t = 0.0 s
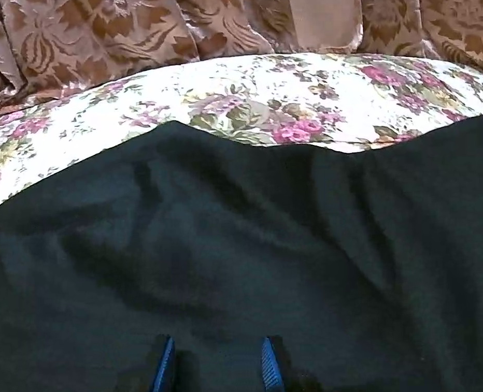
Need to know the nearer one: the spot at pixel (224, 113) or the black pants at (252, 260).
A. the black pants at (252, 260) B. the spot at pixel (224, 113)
A
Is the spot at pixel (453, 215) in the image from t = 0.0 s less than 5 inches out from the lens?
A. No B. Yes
A
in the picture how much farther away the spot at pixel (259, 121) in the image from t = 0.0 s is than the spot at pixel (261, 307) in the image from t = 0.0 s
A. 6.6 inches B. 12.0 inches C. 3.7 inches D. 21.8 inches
A
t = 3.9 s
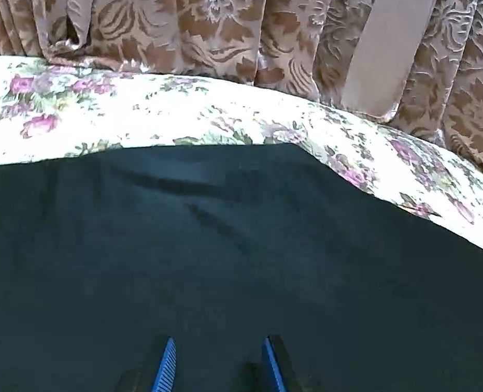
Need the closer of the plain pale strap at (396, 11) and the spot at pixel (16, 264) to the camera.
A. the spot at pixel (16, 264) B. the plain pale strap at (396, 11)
A
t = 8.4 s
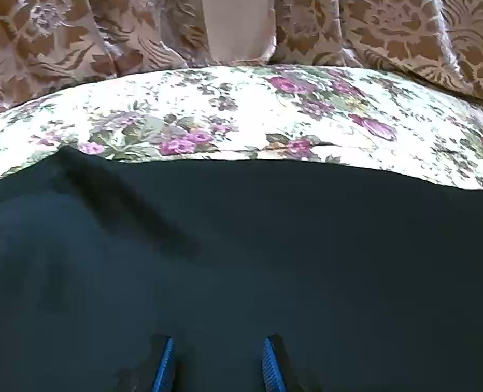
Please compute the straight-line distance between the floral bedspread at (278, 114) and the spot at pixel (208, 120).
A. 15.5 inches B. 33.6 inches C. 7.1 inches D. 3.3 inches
D
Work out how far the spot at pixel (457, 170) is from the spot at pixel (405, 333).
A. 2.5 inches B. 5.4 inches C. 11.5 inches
C
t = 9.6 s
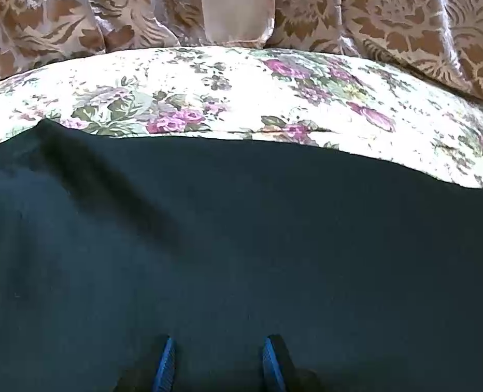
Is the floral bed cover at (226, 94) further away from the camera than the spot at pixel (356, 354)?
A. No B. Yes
B
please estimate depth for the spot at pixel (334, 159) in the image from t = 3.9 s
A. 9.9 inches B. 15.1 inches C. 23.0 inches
B
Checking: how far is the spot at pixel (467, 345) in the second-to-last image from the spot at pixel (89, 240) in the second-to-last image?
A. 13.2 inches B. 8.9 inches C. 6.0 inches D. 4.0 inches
B
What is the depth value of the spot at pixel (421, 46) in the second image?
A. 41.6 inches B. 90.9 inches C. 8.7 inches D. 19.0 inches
D
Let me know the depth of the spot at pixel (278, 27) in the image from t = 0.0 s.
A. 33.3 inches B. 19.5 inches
B
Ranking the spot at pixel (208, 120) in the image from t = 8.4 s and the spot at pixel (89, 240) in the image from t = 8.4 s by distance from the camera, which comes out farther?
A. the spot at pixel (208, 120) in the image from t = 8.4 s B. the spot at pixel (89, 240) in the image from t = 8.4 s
A
